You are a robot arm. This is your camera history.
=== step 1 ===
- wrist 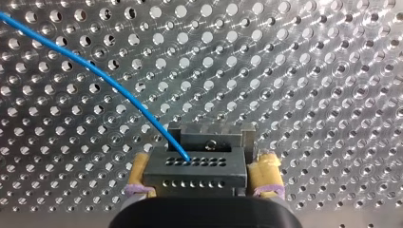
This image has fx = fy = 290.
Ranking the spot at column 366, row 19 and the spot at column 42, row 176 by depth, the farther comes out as the spot at column 42, row 176.
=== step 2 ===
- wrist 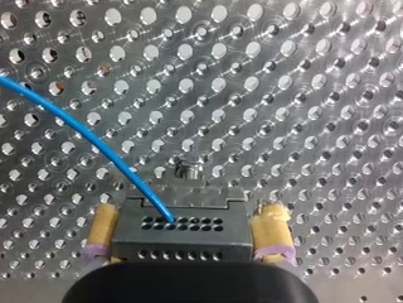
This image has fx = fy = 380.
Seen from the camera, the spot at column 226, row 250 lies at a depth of 118 mm.
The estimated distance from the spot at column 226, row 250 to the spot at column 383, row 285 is 260 mm.
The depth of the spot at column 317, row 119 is 257 mm.
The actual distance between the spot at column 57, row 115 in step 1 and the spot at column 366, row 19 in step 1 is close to 286 mm.
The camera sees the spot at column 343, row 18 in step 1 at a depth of 237 mm.
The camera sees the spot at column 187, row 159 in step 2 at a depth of 267 mm.
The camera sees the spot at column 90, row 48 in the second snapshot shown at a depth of 234 mm.
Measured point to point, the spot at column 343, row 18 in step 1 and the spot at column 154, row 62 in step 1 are 163 mm apart.
